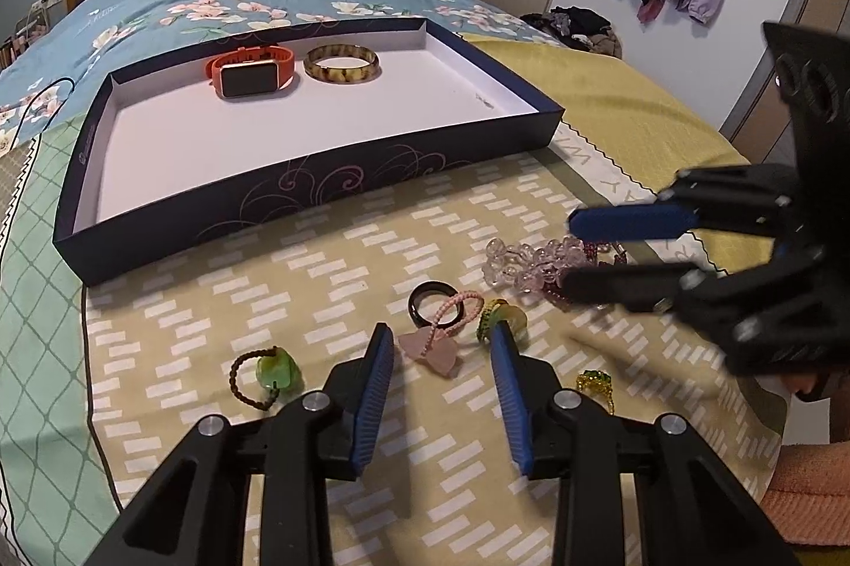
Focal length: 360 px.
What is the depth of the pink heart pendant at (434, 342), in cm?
14.2
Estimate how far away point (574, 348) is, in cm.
14.5
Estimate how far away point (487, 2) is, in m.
2.070
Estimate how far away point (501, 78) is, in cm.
26.5
